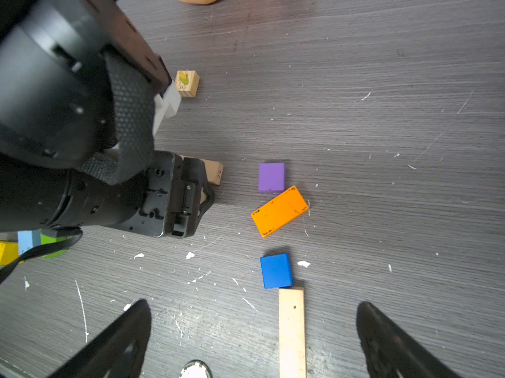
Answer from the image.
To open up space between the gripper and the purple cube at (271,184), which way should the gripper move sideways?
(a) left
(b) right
a
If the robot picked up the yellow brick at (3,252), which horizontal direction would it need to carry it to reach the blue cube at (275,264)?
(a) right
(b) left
a
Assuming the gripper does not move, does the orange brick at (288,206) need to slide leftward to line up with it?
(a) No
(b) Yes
b
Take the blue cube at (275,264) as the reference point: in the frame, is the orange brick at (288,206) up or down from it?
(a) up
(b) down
a
